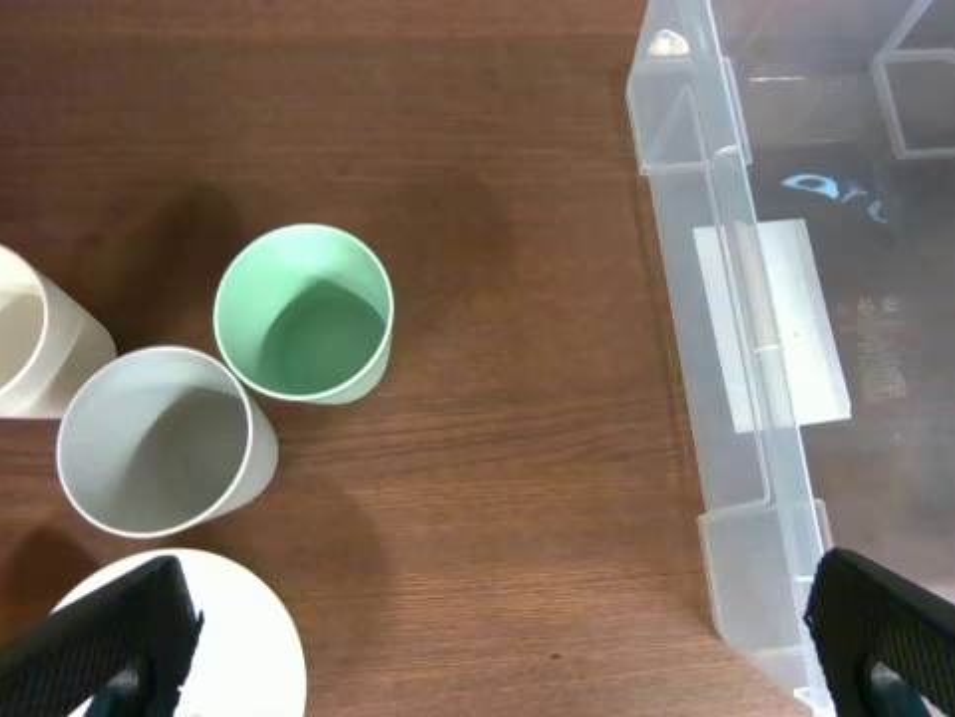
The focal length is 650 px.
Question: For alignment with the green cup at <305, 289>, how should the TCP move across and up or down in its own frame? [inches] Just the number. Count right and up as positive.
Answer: [-4.2, -1.7]

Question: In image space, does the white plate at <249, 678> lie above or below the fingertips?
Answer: below

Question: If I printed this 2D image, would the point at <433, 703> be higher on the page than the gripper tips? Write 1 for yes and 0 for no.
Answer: 0

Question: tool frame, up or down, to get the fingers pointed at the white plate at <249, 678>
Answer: down

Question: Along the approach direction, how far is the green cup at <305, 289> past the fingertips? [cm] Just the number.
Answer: 24.7

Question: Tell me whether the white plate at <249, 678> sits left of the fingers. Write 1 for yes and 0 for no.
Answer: 1

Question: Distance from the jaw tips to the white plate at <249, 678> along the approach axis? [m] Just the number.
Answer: 0.137

